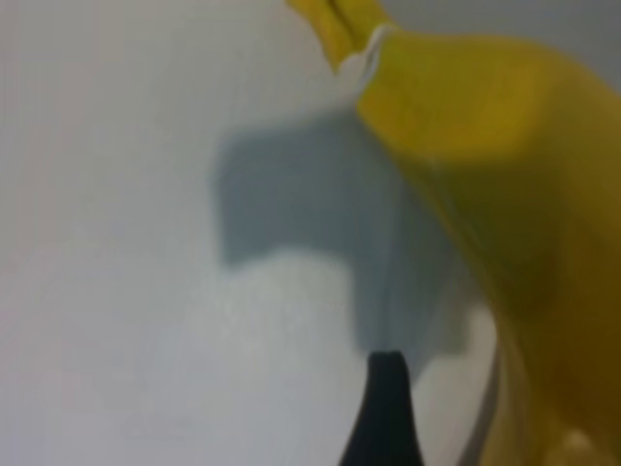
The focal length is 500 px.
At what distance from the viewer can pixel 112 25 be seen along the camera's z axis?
0.322 feet
